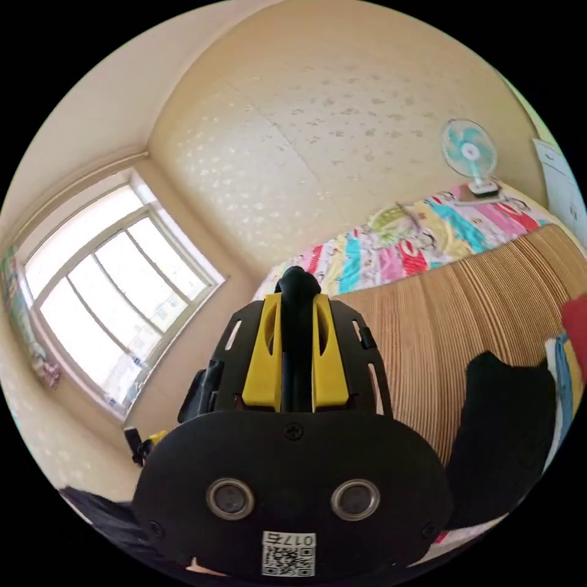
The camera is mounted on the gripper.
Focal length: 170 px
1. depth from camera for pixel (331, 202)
approximately 48.8 inches
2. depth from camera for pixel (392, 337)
approximately 19.7 inches
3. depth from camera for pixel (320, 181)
approximately 45.2 inches
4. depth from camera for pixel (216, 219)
approximately 67.5 inches
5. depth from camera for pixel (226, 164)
approximately 49.1 inches
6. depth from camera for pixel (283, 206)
approximately 55.0 inches
